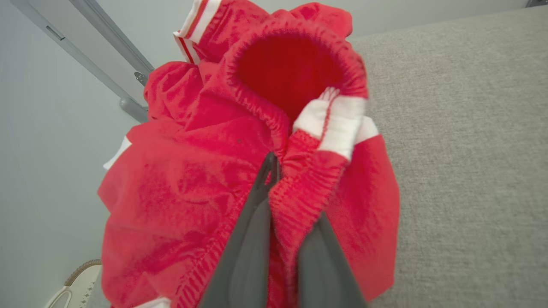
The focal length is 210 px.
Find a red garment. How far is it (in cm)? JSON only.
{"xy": [229, 116], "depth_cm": 13.6}
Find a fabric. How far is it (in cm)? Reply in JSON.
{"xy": [457, 71], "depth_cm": 16.1}
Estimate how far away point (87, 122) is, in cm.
49.9
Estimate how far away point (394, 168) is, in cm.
13.3
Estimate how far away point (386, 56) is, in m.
0.198
